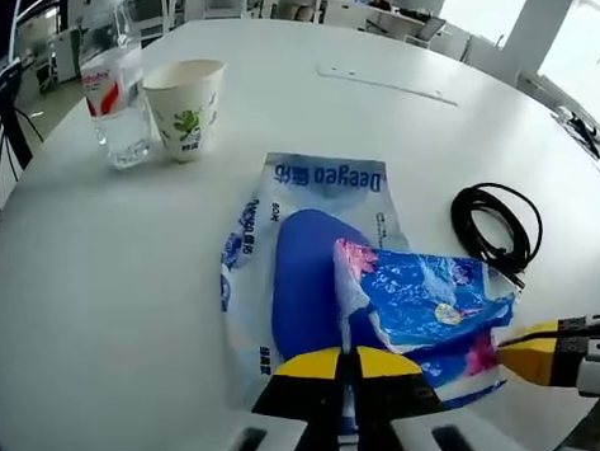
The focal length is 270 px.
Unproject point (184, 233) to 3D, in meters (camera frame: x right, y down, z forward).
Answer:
(-0.088, 0.005, 0.190)

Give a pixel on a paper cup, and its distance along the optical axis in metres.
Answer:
(185,107), 0.187 metres

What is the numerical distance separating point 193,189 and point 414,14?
3.783 metres

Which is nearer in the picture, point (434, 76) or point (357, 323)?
point (357, 323)

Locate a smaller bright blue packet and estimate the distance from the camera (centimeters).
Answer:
[424,304], 14.6 centimeters

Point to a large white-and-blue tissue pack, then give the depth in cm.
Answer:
(298, 244), 18.1 cm

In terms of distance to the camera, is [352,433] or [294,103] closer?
[352,433]

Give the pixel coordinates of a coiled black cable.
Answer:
(496,226)

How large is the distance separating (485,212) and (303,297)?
0.728ft

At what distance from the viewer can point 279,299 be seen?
0.158 meters

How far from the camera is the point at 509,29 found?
1752 mm

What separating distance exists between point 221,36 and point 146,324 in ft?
2.274

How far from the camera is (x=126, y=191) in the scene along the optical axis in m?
0.209

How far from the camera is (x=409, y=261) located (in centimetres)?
16.2

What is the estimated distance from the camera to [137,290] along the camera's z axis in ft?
0.517

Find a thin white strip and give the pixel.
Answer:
(386, 84)

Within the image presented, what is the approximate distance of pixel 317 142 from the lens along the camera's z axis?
0.899 ft

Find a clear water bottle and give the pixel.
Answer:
(114, 85)

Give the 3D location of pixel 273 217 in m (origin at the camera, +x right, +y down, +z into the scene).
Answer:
(-0.019, -0.005, 0.193)

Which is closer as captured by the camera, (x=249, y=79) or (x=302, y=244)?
(x=302, y=244)

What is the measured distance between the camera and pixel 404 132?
31.6 centimetres

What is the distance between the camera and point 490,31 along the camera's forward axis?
207.7 cm

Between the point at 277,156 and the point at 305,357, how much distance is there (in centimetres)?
15.9
